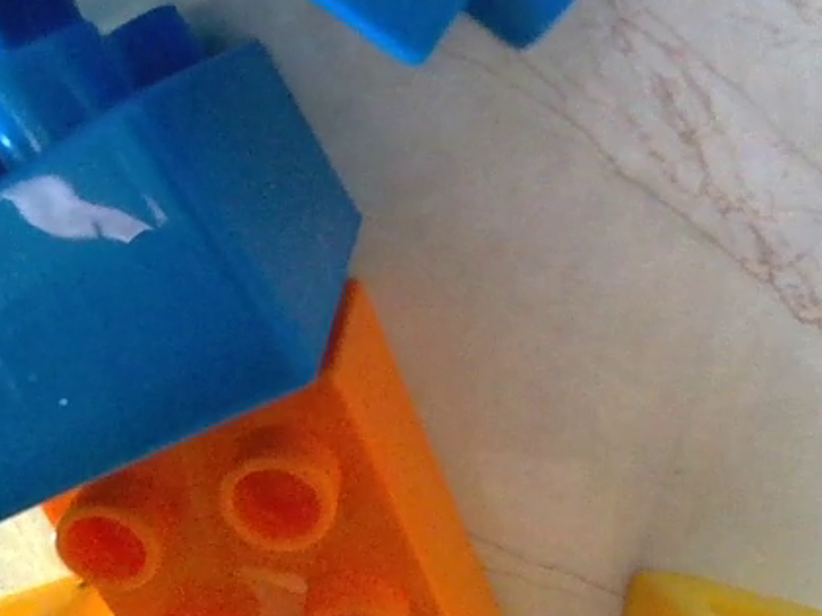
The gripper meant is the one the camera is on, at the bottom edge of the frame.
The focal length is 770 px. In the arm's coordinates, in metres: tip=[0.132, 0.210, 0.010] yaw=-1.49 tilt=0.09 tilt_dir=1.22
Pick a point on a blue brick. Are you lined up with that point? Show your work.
Blue brick: at (126, 291)
Where the gripper would land: (368, 613)
Offset right in the picture ≈ -0.012 m
Offset up in the picture ≈ 0.053 m
Picture right, in the arm's axes = (cos(yaw), sin(yaw)) = (cos(-1.49), sin(-1.49)) = (0.081, -0.997)
Picture up, in the arm's axes = (-sin(yaw), cos(yaw)) = (0.997, 0.081)
Move = offset right × picture right + offset up × picture up = -0.012 × (0.081, -0.997) + 0.053 × (0.997, 0.081) = (0.052, 0.016) m
Goal = tip + move = (0.132, 0.210) + (0.052, 0.016) = (0.184, 0.226) m
Length of the move = √(0.052² + 0.016²) = 0.054 m
Lined up (within 0.02 m)? 0.054 ≥ 0.02, so no
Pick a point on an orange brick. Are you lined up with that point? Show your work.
Orange brick: at (283, 564)
Where the gripper would land: (368, 613)
Offset right in the picture ≈ -0.006 m
Offset up in the picture ≈ 0.023 m
Picture right, in the arm's axes = (cos(yaw), sin(yaw)) = (cos(-1.49), sin(-1.49)) = (0.081, -0.997)
Picture up, in the arm's axes = (-sin(yaw), cos(yaw)) = (0.997, 0.081)
Move = offset right × picture right + offset up × picture up = -0.006 × (0.081, -0.997) + 0.023 × (0.997, 0.081) = (0.022, 0.008) m
Goal = tip + move = (0.132, 0.210) + (0.022, 0.008) = (0.154, 0.218) m
Length of the move = √(0.022² + 0.008²) = 0.023 m
Lined up (within 0.02 m)? 0.023 ≥ 0.02, so no
